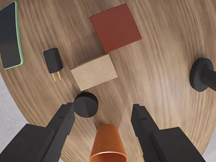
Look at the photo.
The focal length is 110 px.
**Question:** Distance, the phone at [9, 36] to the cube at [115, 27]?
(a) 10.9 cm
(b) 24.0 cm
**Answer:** b

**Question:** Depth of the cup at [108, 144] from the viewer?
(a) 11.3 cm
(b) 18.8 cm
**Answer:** b

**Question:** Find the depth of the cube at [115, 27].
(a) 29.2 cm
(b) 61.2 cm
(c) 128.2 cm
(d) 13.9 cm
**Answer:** d

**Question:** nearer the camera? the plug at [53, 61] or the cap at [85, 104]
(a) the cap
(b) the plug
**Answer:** b

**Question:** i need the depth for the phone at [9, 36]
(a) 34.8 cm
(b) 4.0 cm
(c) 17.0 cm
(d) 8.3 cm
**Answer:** c

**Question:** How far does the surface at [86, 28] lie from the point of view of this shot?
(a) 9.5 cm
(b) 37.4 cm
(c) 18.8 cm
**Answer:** c

